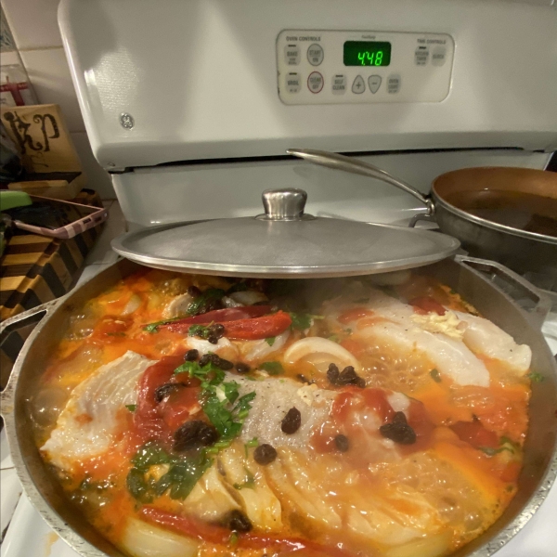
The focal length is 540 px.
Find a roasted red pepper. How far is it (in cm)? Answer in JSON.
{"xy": [217, 317], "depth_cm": 43.5}
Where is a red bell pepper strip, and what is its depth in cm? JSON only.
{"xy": [225, 534], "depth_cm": 31.5}
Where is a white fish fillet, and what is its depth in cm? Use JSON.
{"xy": [421, 341], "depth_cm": 40.5}
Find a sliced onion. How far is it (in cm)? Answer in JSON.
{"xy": [320, 354], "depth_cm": 39.9}
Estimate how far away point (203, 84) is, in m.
0.416
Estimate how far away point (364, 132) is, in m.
0.453
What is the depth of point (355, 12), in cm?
41.9
